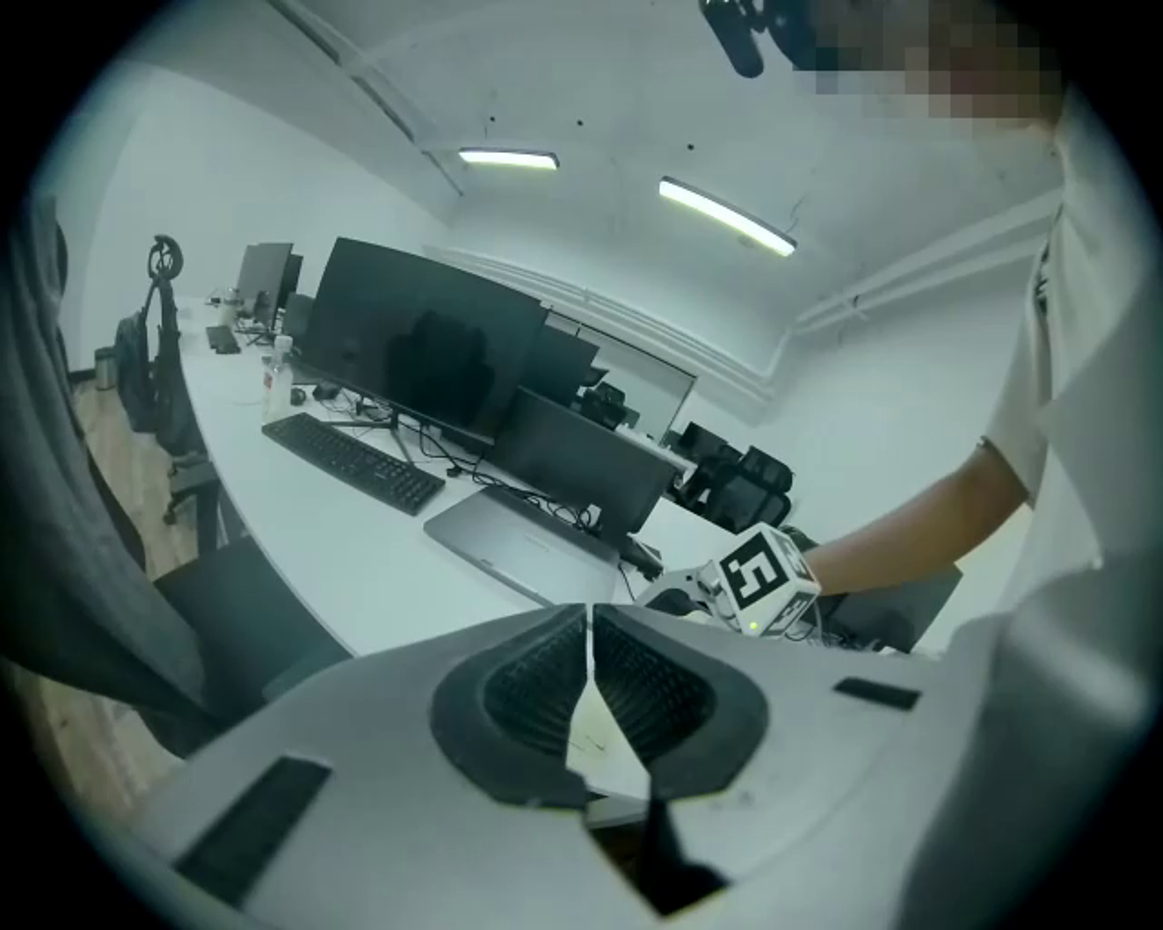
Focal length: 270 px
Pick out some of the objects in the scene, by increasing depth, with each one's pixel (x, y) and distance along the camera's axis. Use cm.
black keyboard: [380, 474]; 49.3 cm
silver laptop: [535, 553]; 51.1 cm
black computer monitor: [433, 342]; 56.0 cm
black computer monitor: [551, 447]; 74.0 cm
black computer monitor: [558, 364]; 86.2 cm
black office chair: [753, 491]; 140.3 cm
black office chair: [604, 404]; 286.4 cm
black computer monitor: [696, 444]; 333.4 cm

